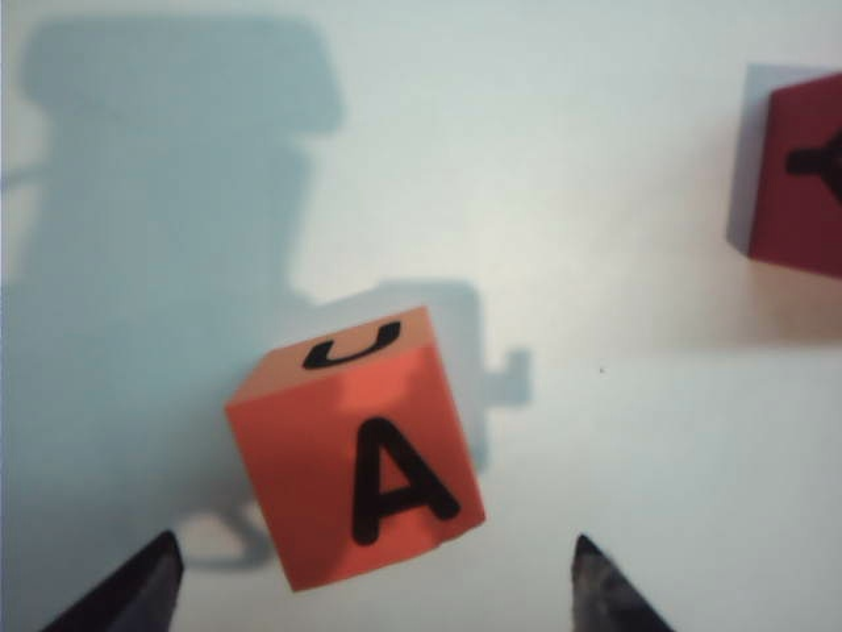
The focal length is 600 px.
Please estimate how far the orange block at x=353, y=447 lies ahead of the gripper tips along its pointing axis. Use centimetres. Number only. 4.6
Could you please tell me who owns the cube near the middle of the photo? I'm sorry, but I can't tell who owns it from the photo.
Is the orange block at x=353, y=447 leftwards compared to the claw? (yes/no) yes
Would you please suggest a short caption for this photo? Lettered cubes on a pale surface
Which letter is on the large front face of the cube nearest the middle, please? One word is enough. A
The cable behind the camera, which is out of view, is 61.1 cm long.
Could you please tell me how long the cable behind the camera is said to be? The cable is said to be 61.1 cm long.
